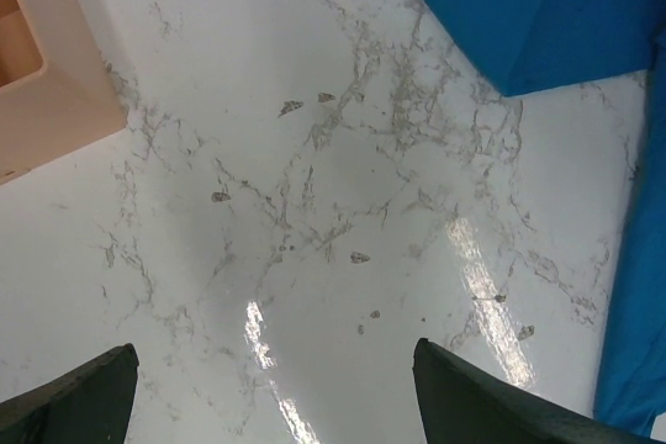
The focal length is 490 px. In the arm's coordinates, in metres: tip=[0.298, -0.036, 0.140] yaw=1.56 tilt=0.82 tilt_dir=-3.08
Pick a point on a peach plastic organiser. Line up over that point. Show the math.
Peach plastic organiser: at (26, 85)
Spot straight below the gripper: (293, 313)
Gap right in the image ≈ -0.100 m
Gap up in the image ≈ 0.099 m
Image right, in the arm's axes = (cos(yaw), sin(yaw)) = (cos(1.56), sin(1.56)) = (0.011, 1.000)
Image up, in the arm's axes = (-sin(yaw), cos(yaw)) = (-1.000, 0.011)
Move = gap right × image right + gap up × image up = -0.100 × (0.011, 1.000) + 0.099 × (-1.000, 0.011) = (-0.100, -0.099) m
Target = tip + move = (0.298, -0.036) + (-0.100, -0.099) = (0.198, -0.135) m
Distance to move = √((-0.100)² + (-0.099)²) = 0.141 m
Lined up before the move (within 0.02 m)? 0.141 ≥ 0.02, so no
